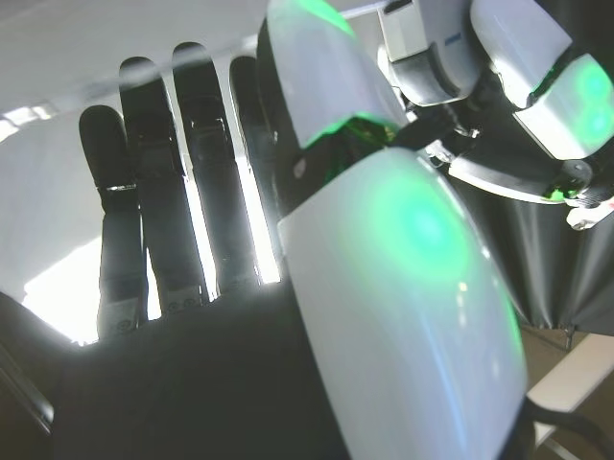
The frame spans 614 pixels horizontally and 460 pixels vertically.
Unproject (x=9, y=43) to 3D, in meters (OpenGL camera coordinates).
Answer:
(-0.233, 0.158, -0.217)

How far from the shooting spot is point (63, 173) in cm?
26.1

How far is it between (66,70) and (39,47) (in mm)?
23

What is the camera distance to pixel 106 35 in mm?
247

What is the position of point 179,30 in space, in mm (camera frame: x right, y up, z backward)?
(-118, 199, -269)

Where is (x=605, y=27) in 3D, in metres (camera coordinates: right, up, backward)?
(0.383, 0.283, -0.358)

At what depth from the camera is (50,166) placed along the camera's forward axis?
10.01 inches

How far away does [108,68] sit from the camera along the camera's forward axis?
0.842ft

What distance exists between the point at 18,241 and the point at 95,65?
0.560 ft

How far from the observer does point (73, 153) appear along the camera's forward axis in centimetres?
26.0

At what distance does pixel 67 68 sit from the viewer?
0.798 feet

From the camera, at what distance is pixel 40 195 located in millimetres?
258

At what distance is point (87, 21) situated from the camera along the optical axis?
0.236m

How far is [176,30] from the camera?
268 mm
